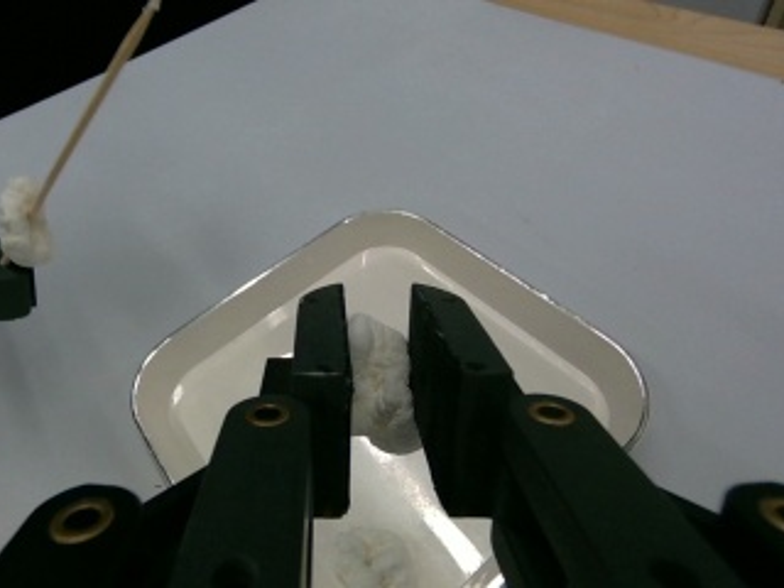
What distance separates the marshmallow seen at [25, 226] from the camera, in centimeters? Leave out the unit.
16.8

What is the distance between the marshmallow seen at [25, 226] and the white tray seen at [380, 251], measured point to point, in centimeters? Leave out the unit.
15.0

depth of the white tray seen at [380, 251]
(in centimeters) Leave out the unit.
25.7

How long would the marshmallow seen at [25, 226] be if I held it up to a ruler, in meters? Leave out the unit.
0.029

